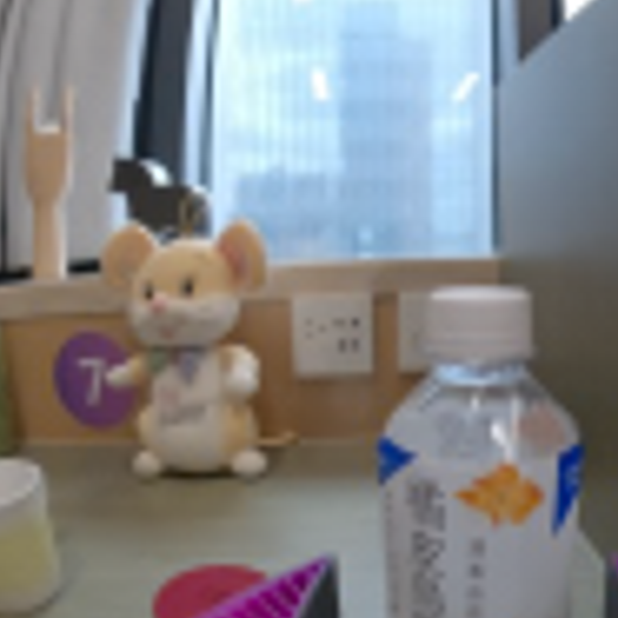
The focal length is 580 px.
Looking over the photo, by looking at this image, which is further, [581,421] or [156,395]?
[156,395]

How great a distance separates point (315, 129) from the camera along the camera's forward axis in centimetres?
126.6

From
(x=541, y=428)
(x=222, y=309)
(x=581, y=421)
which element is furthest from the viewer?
(x=222, y=309)

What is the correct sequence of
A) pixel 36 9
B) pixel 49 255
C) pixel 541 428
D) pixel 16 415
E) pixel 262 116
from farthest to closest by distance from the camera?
pixel 262 116
pixel 36 9
pixel 49 255
pixel 16 415
pixel 541 428

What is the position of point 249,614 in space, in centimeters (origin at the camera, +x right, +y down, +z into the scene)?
(-1.7, 6.8, 11.9)

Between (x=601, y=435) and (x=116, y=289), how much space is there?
1.644 feet

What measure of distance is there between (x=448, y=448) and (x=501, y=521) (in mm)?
26

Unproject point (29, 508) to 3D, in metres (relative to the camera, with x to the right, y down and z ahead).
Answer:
(-0.202, 0.129, 0.349)

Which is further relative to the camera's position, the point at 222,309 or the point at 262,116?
the point at 262,116

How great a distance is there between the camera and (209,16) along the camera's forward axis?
3.983 feet

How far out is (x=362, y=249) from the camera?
1.299 metres

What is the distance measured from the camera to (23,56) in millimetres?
943

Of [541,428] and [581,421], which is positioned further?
[581,421]

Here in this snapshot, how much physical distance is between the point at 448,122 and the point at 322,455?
0.907 m

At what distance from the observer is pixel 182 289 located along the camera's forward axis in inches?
22.34

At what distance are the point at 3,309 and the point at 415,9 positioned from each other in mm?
1079

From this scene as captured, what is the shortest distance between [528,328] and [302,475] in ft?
1.489

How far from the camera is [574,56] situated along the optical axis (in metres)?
0.360

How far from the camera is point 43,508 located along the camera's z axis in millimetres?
369

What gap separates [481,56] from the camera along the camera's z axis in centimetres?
123.4

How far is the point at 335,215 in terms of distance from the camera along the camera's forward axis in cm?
129.1

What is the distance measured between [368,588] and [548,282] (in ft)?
0.961

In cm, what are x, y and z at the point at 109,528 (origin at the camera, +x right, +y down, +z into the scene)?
(-19.0, 18.9, 47.6)
